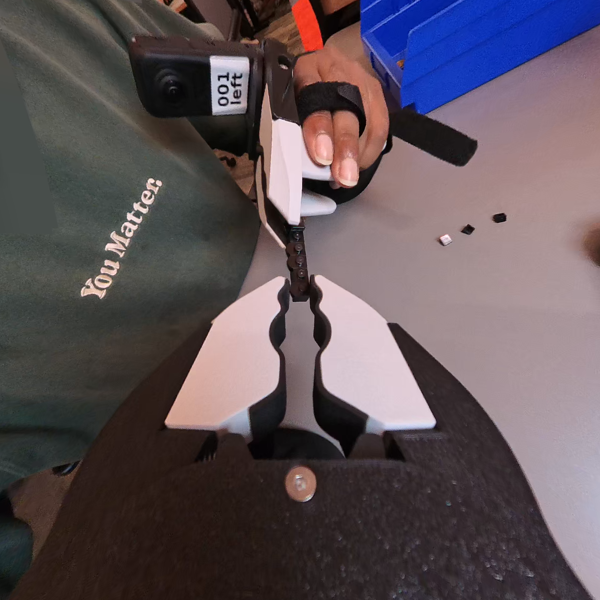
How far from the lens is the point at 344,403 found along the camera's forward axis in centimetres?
6.8

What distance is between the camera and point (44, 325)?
222 mm

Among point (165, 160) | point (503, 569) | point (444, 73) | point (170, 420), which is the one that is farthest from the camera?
point (444, 73)

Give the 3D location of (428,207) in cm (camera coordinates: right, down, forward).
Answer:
(14.1, -10.2, 29.0)

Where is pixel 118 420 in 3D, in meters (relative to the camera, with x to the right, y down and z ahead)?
(-0.044, 0.029, 0.065)

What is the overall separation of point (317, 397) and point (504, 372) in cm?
19.7

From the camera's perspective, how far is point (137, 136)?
26.3 centimetres

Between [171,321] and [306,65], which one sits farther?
[171,321]

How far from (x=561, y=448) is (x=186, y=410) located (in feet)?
0.759

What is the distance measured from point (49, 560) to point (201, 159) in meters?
0.359

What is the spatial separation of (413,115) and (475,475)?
0.229 meters

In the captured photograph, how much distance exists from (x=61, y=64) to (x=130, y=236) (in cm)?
14.5

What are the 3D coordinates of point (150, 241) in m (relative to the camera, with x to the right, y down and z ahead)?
(-0.156, -0.061, 0.277)

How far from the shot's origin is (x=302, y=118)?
158mm

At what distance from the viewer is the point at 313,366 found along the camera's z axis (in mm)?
269

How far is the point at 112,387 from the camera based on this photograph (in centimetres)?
25.8

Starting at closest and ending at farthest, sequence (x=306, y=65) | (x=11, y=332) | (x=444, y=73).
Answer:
(x=306, y=65) < (x=11, y=332) < (x=444, y=73)

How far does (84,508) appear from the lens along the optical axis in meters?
0.050

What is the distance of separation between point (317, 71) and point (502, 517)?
230 millimetres

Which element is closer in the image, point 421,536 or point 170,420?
point 421,536

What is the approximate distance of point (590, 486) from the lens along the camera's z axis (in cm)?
15.9

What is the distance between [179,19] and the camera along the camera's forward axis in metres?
0.298

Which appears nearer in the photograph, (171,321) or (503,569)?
(503,569)
